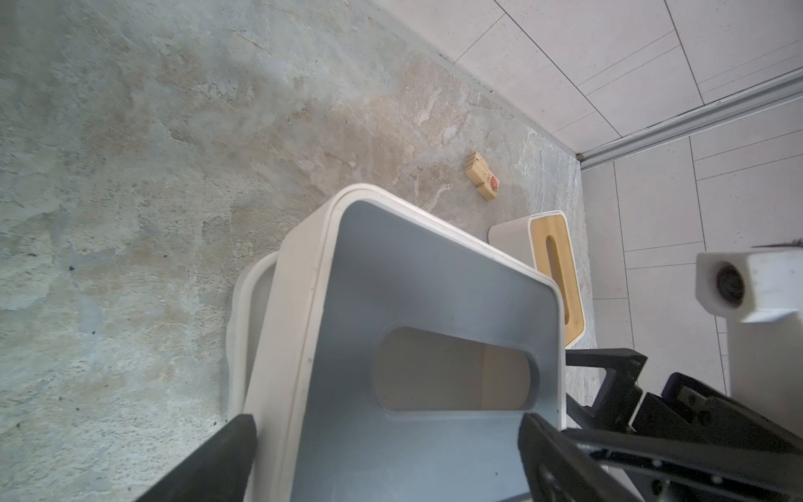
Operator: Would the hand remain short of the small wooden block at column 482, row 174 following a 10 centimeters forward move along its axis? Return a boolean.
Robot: true
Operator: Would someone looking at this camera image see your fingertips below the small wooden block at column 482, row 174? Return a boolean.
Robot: true
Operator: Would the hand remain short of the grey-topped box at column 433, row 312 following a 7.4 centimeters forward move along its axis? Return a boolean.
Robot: false
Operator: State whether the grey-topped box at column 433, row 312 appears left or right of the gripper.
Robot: right
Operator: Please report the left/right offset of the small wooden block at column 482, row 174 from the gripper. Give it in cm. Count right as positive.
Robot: 12.6
